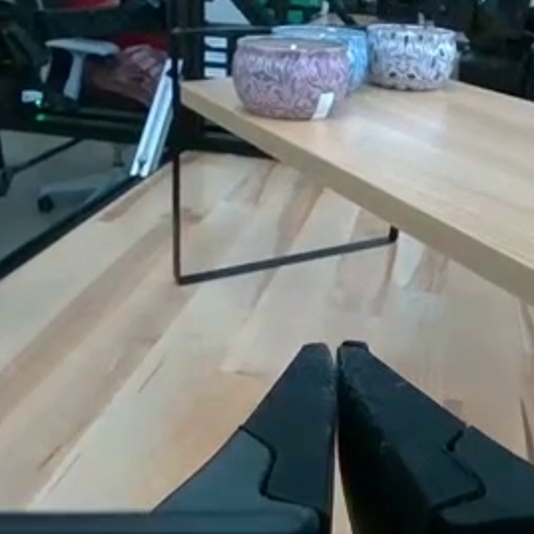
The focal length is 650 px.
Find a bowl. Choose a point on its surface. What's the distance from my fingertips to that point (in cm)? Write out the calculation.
Where the fingertips would meet: pixel (349, 382), depth ≈ 10.9 cm
Bowl: pixel (291, 72), depth ≈ 32.2 cm
Ahead = object depth - fingertip depth = 32.2 - 10.9 = 21.3 cm
Right of the fingertips ≈ -0.8 cm
Down from the fingertips ≈ -11.7 cm
Distance = √(ahead² + right² + down²) = √(21.3² + (-0.8)² + (-11.7)²) = 24.3 cm
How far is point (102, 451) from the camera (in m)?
0.320
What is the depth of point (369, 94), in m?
0.410
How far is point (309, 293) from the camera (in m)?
0.477
